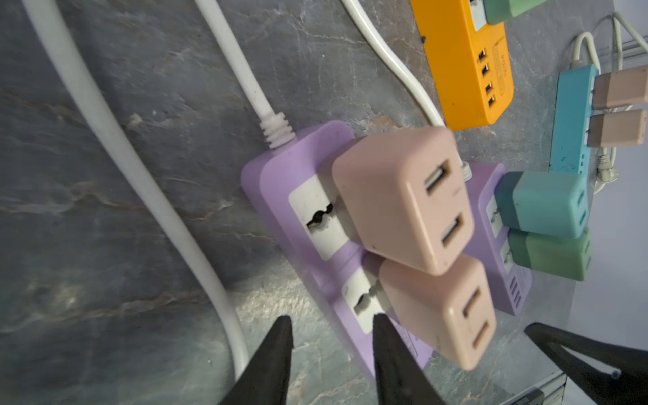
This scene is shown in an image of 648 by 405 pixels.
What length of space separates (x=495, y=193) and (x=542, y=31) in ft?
0.82

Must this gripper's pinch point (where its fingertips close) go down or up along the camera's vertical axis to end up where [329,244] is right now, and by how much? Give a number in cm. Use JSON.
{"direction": "up", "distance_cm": 3.2}

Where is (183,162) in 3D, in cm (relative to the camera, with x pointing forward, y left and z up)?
(9.6, 6.1, 1.4)

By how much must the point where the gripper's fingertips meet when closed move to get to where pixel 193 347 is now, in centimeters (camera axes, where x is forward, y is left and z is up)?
(1.1, 6.1, -1.3)

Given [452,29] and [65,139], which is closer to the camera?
[65,139]

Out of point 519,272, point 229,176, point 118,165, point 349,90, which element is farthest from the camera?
point 519,272

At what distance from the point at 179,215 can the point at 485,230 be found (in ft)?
0.68

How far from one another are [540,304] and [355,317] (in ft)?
1.45

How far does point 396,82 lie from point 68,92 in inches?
6.37

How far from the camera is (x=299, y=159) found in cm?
9.1

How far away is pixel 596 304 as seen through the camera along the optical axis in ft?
1.68

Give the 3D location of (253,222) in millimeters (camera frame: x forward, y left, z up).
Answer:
(114, 37, -11)

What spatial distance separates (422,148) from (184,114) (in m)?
0.09

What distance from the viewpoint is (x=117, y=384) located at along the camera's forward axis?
0.09 metres

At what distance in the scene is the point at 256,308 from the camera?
11.9 cm

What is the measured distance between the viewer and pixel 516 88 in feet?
0.83

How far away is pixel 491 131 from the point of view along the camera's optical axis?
0.23 m

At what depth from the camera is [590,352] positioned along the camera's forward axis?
5.70 inches

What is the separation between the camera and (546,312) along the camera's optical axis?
15.68 inches

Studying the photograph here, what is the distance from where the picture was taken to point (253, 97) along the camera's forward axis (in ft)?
0.34

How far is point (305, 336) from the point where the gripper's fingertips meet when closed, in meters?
0.05

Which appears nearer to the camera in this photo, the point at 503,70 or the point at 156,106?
the point at 156,106

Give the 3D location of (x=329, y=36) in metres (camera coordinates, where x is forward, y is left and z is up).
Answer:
(0.126, -0.001, 0.084)

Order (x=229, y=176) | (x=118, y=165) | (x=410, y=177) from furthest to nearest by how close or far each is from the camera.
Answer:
(x=229, y=176) > (x=118, y=165) > (x=410, y=177)

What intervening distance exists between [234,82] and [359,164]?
7.2cm

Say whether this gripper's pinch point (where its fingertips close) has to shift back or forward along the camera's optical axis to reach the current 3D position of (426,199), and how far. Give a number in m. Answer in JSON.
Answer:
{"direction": "back", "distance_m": 0.030}
